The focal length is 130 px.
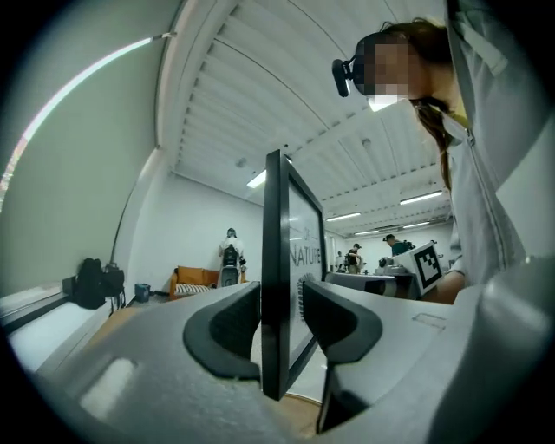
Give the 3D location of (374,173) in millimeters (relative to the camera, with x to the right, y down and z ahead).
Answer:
(2075, -974, 2406)

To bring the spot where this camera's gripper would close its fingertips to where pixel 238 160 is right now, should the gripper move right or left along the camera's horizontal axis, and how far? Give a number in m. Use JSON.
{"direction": "left", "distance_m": 0.693}

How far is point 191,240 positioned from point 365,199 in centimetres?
479.8

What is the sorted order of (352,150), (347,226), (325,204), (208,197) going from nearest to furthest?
(352,150)
(208,197)
(325,204)
(347,226)

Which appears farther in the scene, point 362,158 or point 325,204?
point 325,204

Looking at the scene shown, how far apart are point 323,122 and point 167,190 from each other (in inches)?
133.12

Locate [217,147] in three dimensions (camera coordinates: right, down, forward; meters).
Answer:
(-1.158, -1.334, 2.163)

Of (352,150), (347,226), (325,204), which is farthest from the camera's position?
(347,226)

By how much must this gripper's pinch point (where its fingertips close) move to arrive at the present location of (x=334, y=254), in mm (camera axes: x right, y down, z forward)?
(2682, 1696, 5845)

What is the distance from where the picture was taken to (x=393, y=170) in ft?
7.101

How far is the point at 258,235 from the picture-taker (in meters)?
3.871

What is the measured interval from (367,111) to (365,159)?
1.027m

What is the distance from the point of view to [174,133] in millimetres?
1523

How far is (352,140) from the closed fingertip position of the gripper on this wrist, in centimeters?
242.4

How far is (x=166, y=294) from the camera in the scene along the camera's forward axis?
203.8 cm

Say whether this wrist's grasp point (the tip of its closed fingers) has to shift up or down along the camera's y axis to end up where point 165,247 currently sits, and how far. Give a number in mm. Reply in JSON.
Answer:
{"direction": "down", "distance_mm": 565}

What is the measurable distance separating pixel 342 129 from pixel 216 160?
2421 mm

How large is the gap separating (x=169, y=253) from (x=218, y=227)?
1.299m

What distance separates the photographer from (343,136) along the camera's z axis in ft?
5.201

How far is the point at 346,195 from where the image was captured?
334.5 cm

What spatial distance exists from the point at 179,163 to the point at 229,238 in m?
2.176

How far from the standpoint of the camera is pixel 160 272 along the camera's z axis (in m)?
2.065

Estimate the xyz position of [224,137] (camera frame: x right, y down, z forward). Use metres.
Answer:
(-0.931, -1.386, 1.935)

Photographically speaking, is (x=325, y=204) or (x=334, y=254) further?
(x=334, y=254)

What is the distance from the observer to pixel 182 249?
2476 mm

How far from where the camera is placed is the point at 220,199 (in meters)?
3.325

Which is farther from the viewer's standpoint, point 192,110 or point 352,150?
point 352,150
